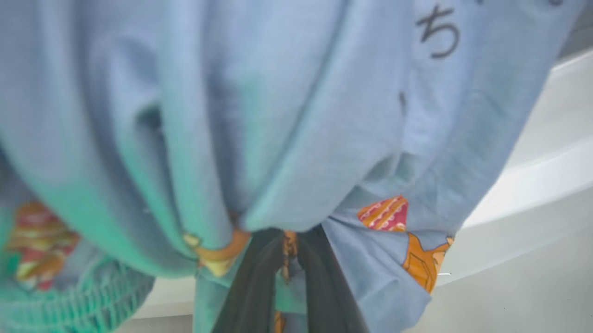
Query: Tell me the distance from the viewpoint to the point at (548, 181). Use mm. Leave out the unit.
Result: 105
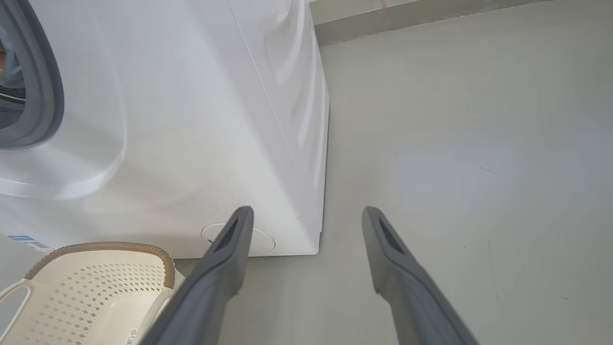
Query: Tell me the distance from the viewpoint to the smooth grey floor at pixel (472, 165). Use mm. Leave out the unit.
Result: 465
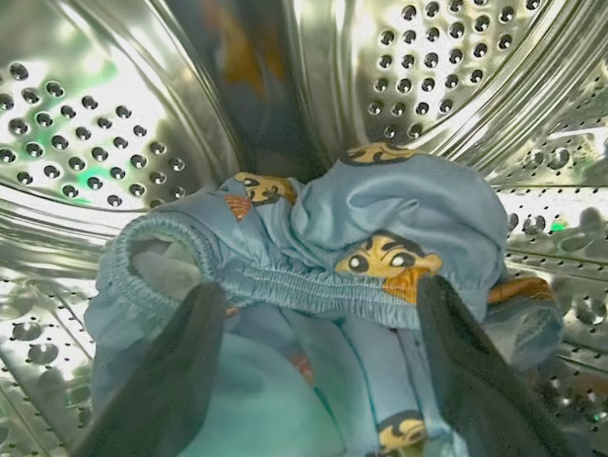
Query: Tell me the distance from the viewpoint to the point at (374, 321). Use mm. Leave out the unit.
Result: 135
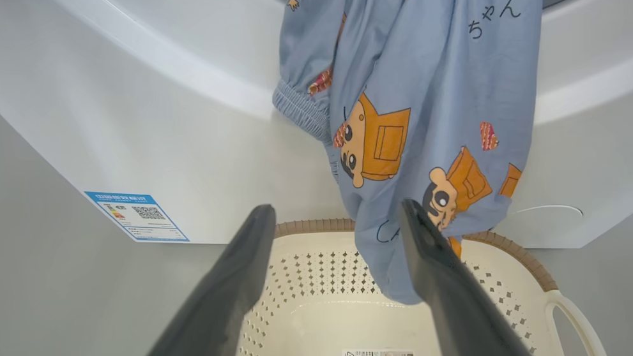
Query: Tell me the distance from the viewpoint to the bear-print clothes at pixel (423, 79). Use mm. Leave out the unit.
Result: 151
